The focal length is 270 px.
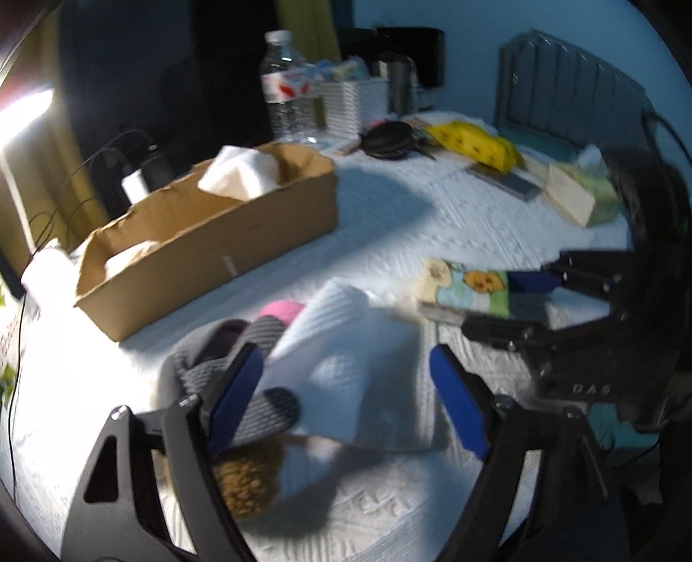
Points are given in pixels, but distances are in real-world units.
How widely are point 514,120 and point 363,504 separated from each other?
2238mm

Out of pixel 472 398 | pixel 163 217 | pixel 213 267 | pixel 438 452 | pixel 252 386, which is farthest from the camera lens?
pixel 163 217

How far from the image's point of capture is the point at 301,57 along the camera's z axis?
0.960 ft

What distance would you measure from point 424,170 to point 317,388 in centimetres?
32.4

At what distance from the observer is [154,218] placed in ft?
0.788

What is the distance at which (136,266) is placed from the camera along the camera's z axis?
14.9 cm

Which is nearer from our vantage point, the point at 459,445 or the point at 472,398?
the point at 472,398

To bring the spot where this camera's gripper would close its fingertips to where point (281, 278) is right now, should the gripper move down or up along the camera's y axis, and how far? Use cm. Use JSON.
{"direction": "up", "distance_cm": 3.6}

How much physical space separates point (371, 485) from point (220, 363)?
0.107 meters

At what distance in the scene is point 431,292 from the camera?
0.166 meters

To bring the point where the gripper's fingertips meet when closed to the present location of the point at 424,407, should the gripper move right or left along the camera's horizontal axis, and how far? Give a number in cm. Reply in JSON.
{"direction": "right", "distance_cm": 4.8}

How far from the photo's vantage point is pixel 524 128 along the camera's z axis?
1402 millimetres

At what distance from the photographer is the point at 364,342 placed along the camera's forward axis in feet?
0.500

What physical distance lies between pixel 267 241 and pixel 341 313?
0.353ft

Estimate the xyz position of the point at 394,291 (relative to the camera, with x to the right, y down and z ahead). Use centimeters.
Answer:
(3.9, 0.9, 20.2)

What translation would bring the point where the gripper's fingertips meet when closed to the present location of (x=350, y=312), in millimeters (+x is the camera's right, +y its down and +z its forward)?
(4, -15, 22)

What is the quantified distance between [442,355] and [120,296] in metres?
0.224

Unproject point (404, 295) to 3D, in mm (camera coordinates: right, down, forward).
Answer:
(46, 12, 198)

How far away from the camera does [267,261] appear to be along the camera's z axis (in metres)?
0.235

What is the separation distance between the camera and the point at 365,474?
0.378 ft

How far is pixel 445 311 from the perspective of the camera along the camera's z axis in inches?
6.46

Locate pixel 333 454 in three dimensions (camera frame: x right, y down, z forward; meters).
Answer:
(-0.006, 0.098, 0.125)

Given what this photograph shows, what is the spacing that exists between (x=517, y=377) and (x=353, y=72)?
19.46 inches

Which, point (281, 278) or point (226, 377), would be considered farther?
point (281, 278)

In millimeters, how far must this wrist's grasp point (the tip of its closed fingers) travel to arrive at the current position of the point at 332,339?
10

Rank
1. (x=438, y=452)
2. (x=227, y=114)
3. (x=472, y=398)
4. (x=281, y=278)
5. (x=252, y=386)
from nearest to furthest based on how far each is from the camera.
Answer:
(x=472, y=398), (x=252, y=386), (x=438, y=452), (x=281, y=278), (x=227, y=114)

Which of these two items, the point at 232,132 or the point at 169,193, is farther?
the point at 232,132
